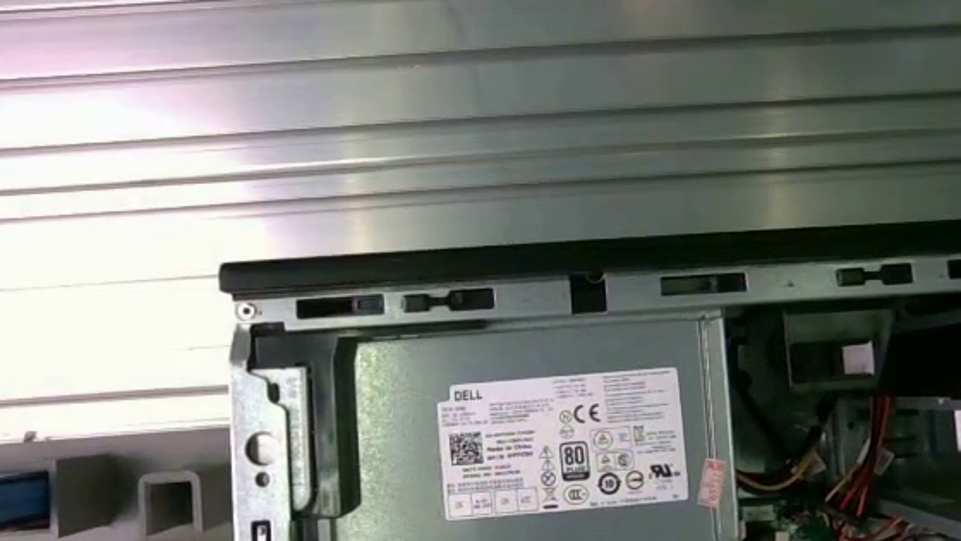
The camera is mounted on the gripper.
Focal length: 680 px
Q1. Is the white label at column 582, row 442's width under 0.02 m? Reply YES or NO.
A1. NO

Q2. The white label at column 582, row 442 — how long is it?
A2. Along its longest axis, the white label at column 582, row 442 measures 0.077 m.

